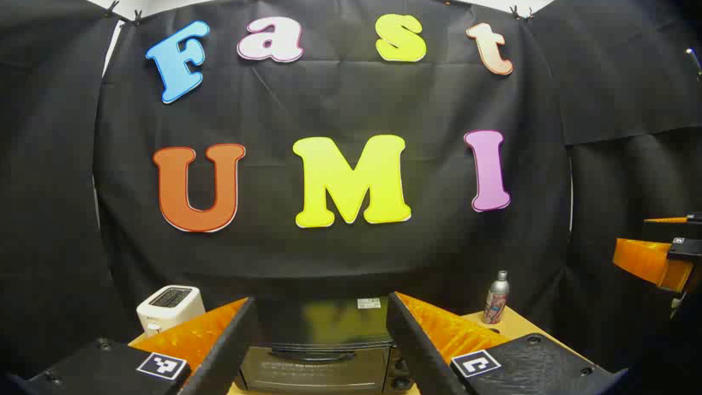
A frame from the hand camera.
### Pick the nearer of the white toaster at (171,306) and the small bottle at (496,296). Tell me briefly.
The white toaster, I think.

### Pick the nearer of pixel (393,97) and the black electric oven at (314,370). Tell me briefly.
The black electric oven at (314,370), I think.

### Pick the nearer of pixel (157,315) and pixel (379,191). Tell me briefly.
Pixel (157,315), I think.

